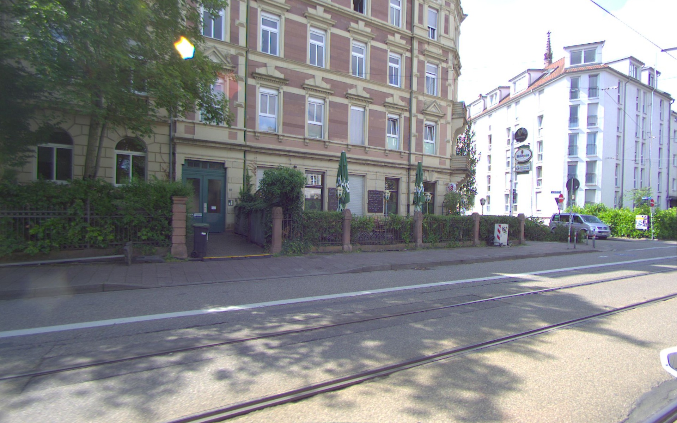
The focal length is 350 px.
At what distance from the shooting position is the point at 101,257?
886 centimetres

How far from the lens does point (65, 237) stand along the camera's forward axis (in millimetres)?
8535

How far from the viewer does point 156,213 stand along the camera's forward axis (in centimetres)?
943

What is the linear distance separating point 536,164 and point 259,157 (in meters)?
33.7

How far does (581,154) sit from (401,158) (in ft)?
77.2

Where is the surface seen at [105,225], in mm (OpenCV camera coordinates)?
(-6056, 280, 8924)

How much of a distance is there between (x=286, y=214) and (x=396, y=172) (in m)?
11.1

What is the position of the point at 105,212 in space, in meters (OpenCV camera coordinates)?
(-6.10, -0.05, 9.00)

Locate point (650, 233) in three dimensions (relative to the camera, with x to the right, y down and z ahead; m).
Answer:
(23.46, 1.45, 26.30)

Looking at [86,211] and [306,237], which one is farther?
[306,237]

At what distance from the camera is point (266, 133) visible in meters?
17.0

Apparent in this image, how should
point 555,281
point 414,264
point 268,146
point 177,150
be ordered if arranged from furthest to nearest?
point 268,146
point 177,150
point 414,264
point 555,281

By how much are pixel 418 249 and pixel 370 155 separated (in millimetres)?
8326

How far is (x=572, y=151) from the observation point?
34.7 metres

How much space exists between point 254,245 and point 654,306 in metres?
10.6

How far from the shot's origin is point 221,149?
15.9 meters

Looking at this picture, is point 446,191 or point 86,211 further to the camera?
point 446,191

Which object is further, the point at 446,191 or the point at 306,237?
the point at 446,191

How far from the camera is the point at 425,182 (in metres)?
23.5

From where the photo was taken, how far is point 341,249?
1217 centimetres

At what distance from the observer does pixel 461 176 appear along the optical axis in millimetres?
25030

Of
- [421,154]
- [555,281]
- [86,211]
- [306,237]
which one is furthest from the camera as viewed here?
[421,154]

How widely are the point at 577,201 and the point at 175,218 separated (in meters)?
37.4
